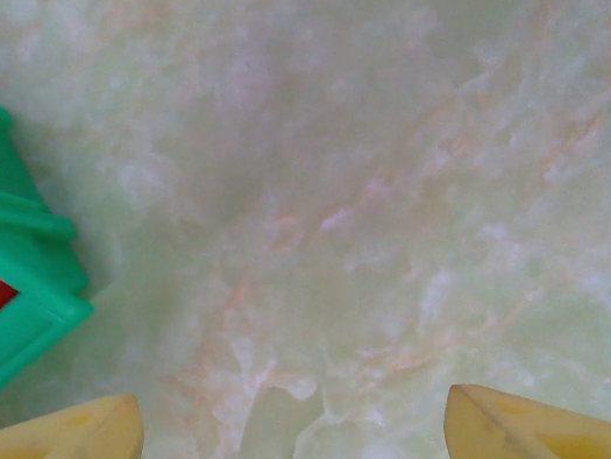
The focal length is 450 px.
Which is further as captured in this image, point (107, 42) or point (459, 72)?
point (107, 42)

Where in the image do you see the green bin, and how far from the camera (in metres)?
[19,304], 0.196 metres

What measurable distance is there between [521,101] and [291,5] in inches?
4.78

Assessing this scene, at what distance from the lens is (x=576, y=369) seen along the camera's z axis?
177mm

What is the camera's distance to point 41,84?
0.27 m

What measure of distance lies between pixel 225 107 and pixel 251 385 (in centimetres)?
13.8

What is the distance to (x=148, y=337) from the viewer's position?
8.90 inches

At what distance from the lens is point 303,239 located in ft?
0.70

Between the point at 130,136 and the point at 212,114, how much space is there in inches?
1.97

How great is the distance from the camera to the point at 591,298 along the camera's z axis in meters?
0.18

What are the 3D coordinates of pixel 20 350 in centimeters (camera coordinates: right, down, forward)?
(-13.5, 5.7, 20.5)

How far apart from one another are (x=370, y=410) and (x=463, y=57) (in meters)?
0.16

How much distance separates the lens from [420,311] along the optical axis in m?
0.19

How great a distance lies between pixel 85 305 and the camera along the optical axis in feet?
0.67

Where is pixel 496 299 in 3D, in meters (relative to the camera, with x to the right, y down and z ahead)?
(0.078, 0.029, 0.188)

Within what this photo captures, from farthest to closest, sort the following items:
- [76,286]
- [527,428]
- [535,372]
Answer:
[76,286] > [535,372] > [527,428]

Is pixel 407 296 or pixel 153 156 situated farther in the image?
pixel 153 156

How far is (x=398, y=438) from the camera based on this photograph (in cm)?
18.9
